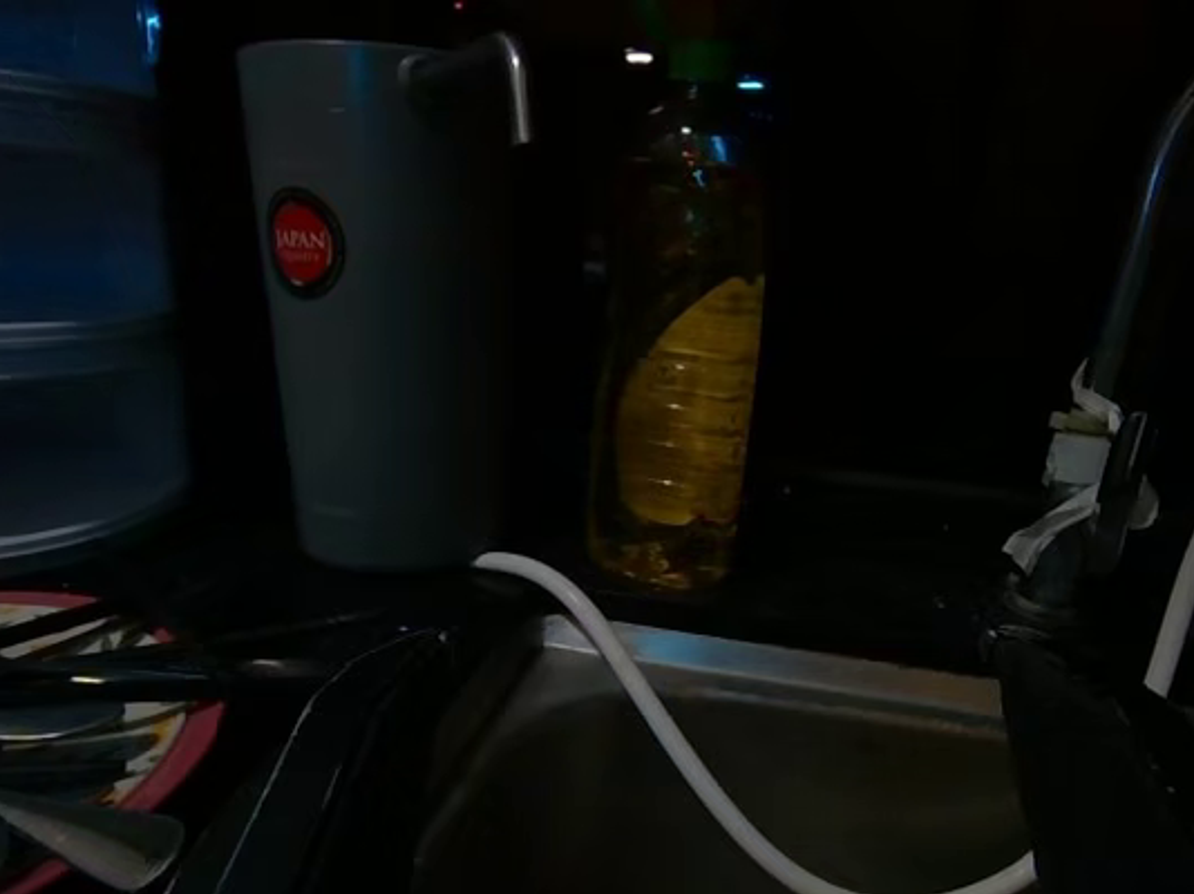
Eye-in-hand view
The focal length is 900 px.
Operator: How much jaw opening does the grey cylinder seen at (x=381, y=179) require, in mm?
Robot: 111mm
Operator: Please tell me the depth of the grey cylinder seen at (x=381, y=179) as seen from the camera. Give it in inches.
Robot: 15.4in
